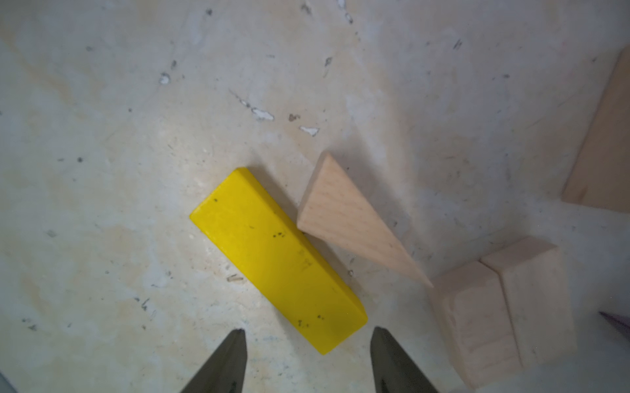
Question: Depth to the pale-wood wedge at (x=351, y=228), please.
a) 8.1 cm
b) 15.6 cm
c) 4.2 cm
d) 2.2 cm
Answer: a)

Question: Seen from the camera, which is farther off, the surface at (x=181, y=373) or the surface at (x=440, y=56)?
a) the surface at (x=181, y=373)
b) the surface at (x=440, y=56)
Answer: a)

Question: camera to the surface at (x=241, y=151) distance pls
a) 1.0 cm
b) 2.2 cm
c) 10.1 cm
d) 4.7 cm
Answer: c)

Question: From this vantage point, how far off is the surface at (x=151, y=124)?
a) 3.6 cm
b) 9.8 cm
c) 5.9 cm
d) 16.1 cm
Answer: b)

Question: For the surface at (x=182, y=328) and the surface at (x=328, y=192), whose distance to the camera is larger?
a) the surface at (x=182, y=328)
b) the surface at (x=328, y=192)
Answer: a)

